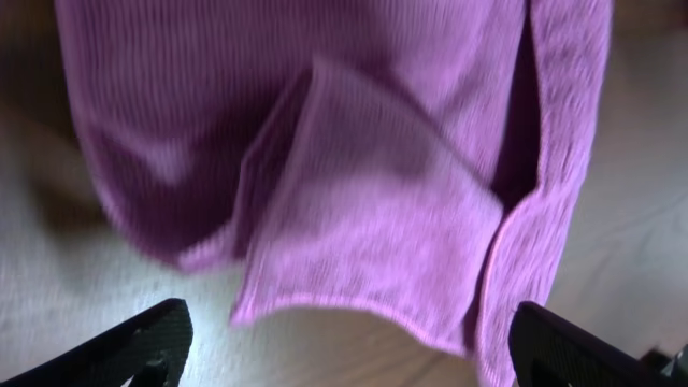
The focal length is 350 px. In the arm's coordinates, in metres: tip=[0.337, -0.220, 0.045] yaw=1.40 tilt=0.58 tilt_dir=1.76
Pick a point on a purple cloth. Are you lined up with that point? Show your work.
Purple cloth: at (338, 141)
Where the gripper would land: (295, 270)
Offset right in the image ~ 0.016 m
Offset up in the image ~ 0.044 m
Image right, in the arm's axes = (cos(yaw), sin(yaw)) = (cos(1.40), sin(1.40)) = (0.170, 0.985)
Image up, in the arm's axes = (-sin(yaw), cos(yaw)) = (-0.985, 0.170)
Move = offset right * image right + offset up * image up = 0.016 * (0.170, 0.985) + 0.044 * (-0.985, 0.170) = (-0.041, 0.023) m
New position = tip + move = (0.337, -0.220) + (-0.041, 0.023) = (0.296, -0.197) m
Length of the move = sqrt((-0.041)**2 + 0.023**2) = 0.047 m
Lined up (within 0.02 m)? 0.047 >= 0.02, so no
